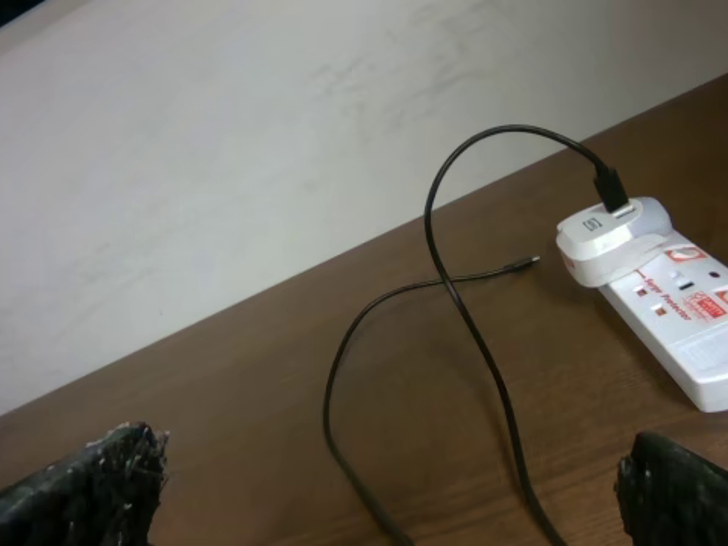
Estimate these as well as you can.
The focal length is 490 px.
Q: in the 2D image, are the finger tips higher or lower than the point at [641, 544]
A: In the 2D image, the finger tips appear higher than the point at [641, 544].
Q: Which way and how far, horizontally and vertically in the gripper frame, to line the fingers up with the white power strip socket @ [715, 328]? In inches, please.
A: Shift 6.7 inches right and 2.6 inches down.
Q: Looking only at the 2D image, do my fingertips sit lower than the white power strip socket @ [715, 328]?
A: Yes.
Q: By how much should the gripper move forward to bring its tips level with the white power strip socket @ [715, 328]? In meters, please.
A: It's 0.156 meters.
